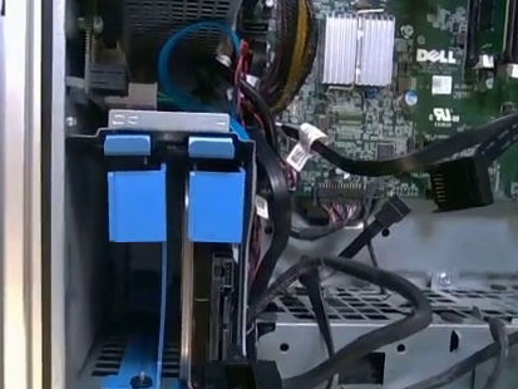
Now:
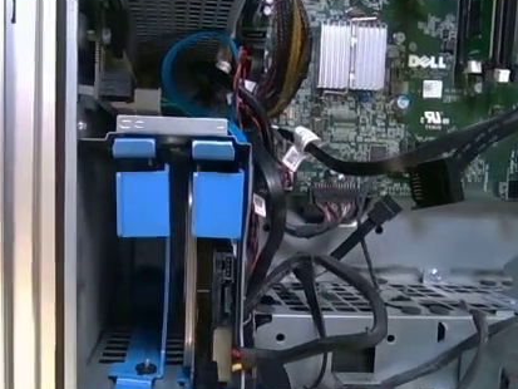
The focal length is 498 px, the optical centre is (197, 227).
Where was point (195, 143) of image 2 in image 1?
[192, 140]
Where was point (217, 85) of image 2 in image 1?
[217, 80]
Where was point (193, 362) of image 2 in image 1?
[190, 374]
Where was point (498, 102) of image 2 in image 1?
[510, 98]
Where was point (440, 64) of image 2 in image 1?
[450, 59]
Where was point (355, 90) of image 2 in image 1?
[361, 86]
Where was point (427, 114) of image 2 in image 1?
[436, 111]
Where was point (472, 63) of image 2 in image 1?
[484, 57]
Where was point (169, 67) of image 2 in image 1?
[166, 59]
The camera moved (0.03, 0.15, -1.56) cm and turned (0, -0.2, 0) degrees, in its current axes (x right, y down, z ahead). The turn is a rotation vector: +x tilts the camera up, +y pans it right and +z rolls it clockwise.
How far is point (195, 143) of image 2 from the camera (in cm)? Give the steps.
Same point in image 1: (192, 140)
Lens distortion: small
Without the rotation = (192, 140) rotated by (0, 0.2, 0) degrees = (194, 140)
Parallax in y = 140 − 143 = -3 px, too small to triangulate
Depth ≈ 19.3 cm
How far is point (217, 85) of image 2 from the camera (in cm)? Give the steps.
Same point in image 1: (217, 80)
Lens distortion: small
Without the rotation = (217, 80) rotated by (0, 0.2, 0) degrees = (219, 80)
Parallax in y = 80 − 85 = -5 px, too small to triangulate
Depth ≈ 26.2 cm
